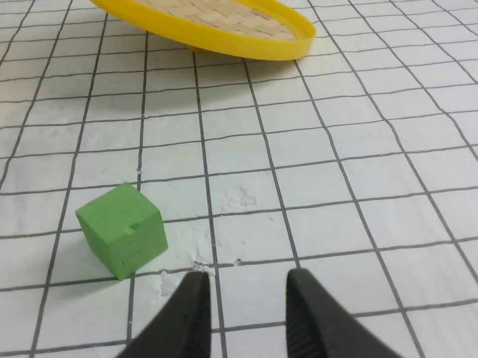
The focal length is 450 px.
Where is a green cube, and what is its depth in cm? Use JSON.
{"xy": [121, 228], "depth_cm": 23.9}
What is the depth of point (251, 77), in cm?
41.5
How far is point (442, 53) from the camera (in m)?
0.43
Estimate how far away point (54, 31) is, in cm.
50.3
